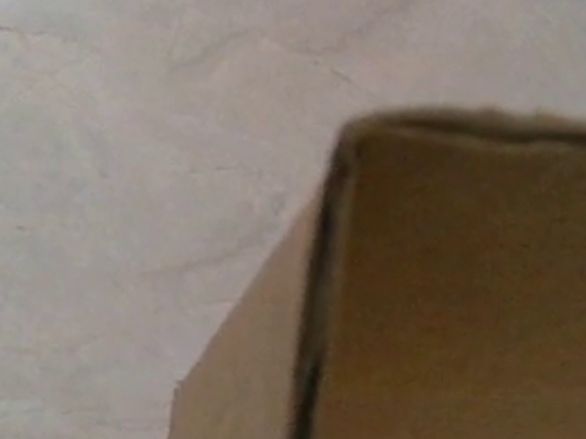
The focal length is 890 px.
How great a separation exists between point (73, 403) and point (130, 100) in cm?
12.3

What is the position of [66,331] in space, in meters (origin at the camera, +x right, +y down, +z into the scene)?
(-0.074, 0.036, 0.281)

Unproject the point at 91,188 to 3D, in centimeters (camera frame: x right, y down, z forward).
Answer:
(-7.2, -1.1, 31.2)

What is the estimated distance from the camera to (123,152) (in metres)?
0.323

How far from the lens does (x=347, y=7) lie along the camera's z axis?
15.48 inches

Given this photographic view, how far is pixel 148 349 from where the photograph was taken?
28.6 cm

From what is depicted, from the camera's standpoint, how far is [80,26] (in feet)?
1.147

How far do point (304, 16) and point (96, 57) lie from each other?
0.306ft

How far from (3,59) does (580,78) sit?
0.245 m

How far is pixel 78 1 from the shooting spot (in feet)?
1.169

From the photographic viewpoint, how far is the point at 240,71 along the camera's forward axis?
359 millimetres

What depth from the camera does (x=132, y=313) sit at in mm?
291

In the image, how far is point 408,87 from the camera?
378 mm

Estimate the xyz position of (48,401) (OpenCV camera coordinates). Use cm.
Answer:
(-7.6, 5.7, 26.7)

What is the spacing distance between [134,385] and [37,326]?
37 mm

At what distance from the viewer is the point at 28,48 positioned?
33.7 centimetres
